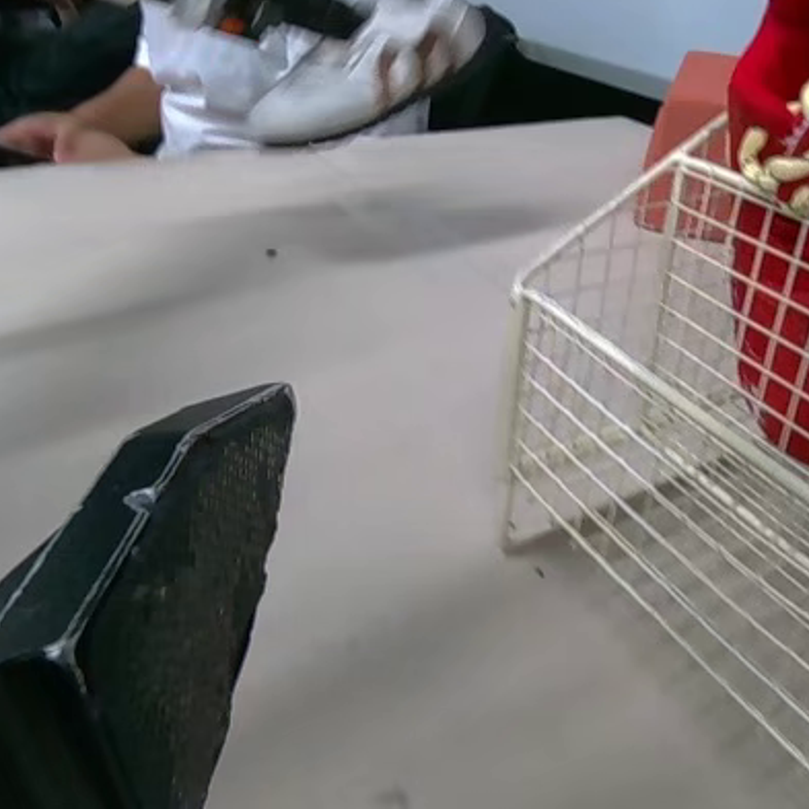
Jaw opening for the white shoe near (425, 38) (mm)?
Something like 53 mm.

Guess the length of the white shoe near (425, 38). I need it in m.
Approximately 0.144 m.

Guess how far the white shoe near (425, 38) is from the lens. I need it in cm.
It's roughly 48.7 cm from the lens.

